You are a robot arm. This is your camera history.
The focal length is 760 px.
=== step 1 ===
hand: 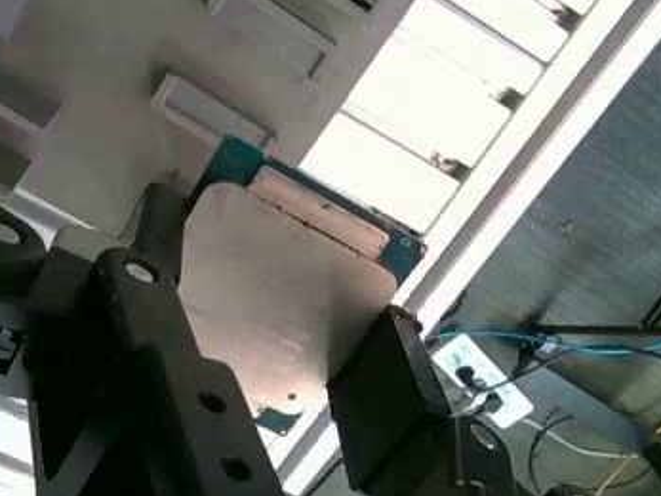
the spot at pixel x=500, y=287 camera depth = 1.375 meters
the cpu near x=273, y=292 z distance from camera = 0.147 meters
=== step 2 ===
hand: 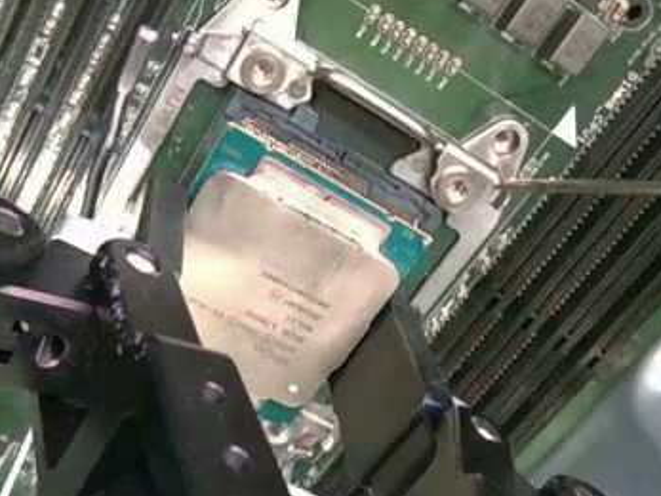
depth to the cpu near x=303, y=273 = 0.148 meters
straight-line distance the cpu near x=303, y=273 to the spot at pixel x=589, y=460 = 0.093 meters
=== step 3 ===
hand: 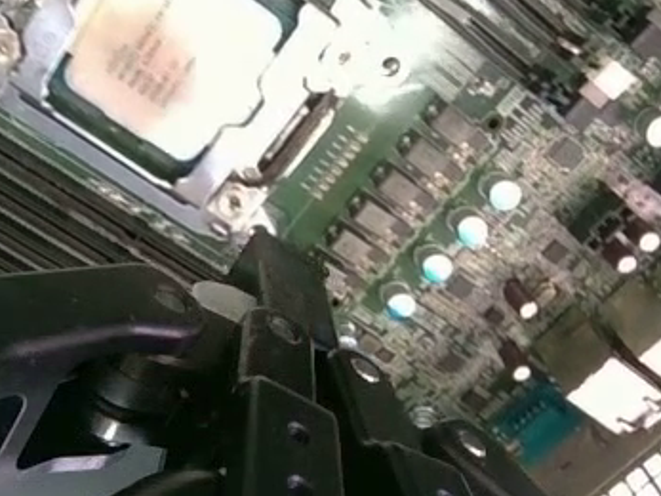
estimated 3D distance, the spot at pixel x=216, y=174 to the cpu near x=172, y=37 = 0.037 meters
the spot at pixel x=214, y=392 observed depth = 0.114 meters
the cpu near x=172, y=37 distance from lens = 0.184 meters
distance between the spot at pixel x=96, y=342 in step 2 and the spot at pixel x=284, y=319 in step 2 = 0.054 meters
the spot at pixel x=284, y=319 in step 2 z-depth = 0.151 meters
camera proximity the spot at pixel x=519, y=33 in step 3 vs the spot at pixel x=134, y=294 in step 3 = the spot at pixel x=134, y=294 in step 3
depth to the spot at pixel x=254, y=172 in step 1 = 0.140 meters
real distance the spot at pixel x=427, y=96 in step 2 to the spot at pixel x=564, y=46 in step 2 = 0.026 meters
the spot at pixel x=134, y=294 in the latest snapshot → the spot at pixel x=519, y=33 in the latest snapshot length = 0.132 meters
